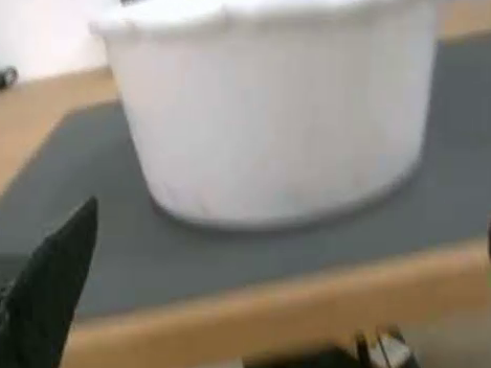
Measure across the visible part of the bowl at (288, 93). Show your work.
True size: about 18.2 cm
Edges: (130, 132), (435, 57)
Size in pixels = sqrt((435 - 130)^2 + (132 - 57)^2) = 314 px
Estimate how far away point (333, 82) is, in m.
0.264
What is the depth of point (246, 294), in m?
0.258
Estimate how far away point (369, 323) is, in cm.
26.4
